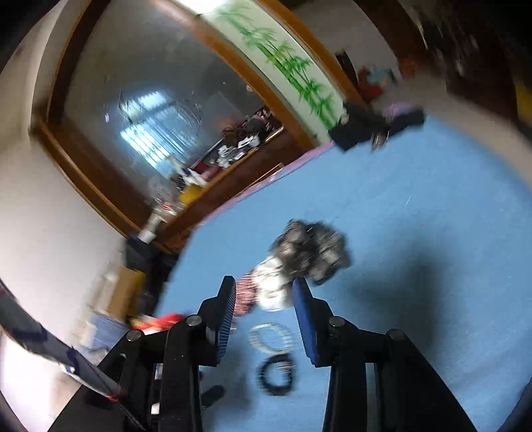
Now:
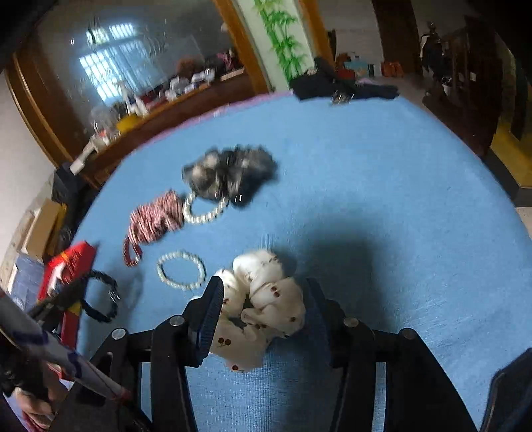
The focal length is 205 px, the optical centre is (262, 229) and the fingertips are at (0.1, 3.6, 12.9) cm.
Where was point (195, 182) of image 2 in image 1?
[284, 260]
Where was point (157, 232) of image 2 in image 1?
[248, 306]
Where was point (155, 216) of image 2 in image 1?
[245, 290]
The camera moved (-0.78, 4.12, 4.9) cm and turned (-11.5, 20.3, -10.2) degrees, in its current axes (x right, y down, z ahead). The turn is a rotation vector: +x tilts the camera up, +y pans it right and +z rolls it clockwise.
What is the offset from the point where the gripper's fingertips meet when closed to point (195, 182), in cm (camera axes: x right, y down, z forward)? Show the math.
Same point in image 1: (284, 260)
Lens distortion: too large to triangulate
Estimated depth ~ 22.2 cm
Right of the camera ~ -7.8 cm
Down from the camera ~ -5.5 cm
Offset = (right, down, depth) - fingertips = (-7.8, -5.5, 22.2) - (0.1, 3.6, 12.9) = (-7.9, -9.1, 9.3) cm
Between the fingers? no
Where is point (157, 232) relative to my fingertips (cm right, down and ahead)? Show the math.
Same point in image 1: (248, 306)
Lens distortion: too large to triangulate
Estimated depth ~ 24.3 cm
Right of the camera ~ -13.7 cm
Down from the camera ~ 0.3 cm
Offset = (right, down, depth) - fingertips = (-13.7, 0.3, 24.3) - (0.1, 3.6, 12.9) = (-13.8, -3.3, 11.4) cm
Between the fingers? no
